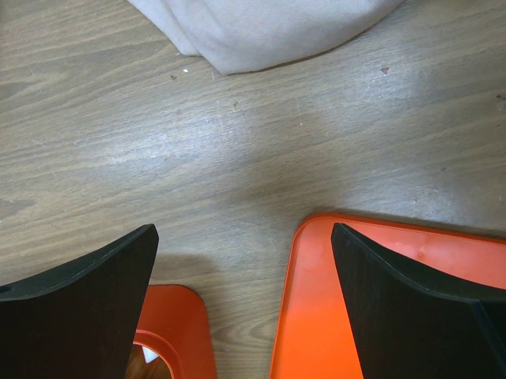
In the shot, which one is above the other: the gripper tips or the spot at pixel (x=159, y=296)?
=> the gripper tips
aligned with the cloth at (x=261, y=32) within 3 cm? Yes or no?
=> no
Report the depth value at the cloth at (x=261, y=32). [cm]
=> 15.8
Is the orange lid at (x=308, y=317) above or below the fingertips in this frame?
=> below
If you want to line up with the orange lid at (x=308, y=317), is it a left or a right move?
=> right
